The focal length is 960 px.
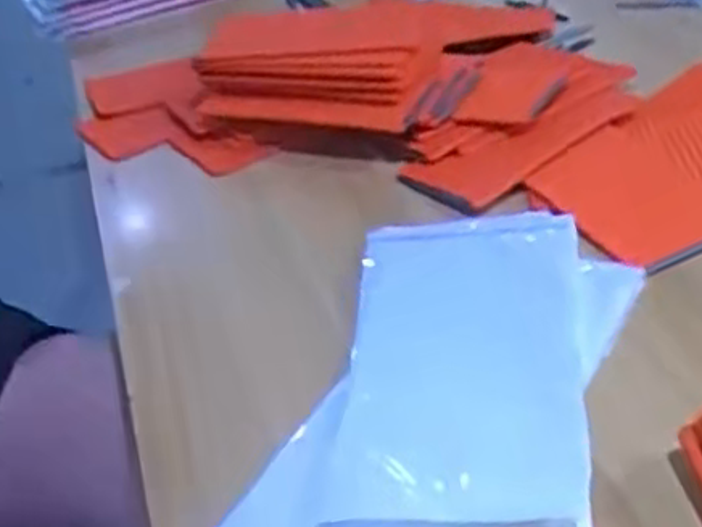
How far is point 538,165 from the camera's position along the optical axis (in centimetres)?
72.7

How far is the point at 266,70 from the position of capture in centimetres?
77.6

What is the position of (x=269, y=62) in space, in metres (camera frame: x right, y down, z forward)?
(-0.065, -0.161, 0.769)

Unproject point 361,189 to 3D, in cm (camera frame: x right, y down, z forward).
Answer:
(0.8, -5.9, 76.4)

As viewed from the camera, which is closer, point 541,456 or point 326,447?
point 541,456

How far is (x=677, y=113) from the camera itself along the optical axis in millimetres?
802

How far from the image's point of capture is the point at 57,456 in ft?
2.46

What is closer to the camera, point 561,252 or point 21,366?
point 561,252

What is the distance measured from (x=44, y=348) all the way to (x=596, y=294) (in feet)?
1.37

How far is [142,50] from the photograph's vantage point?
1.02 meters

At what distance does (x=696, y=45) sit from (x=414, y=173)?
0.42 m

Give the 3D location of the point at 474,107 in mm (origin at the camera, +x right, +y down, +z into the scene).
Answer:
(101, -129, 783)

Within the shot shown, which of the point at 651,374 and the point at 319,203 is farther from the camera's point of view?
the point at 319,203

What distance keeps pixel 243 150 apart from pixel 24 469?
29.9 cm

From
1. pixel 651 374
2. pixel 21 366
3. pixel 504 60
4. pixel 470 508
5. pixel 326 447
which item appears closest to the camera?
pixel 470 508

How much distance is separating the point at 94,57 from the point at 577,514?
2.452ft

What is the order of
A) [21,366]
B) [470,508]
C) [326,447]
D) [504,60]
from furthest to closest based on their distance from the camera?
[504,60] > [21,366] > [326,447] > [470,508]

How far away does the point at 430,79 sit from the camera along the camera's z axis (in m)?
0.81

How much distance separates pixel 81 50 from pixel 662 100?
1.922ft

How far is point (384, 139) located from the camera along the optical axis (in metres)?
0.75

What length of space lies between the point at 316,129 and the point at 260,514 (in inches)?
14.18

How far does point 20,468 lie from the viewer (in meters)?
0.76

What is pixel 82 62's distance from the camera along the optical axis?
3.309ft
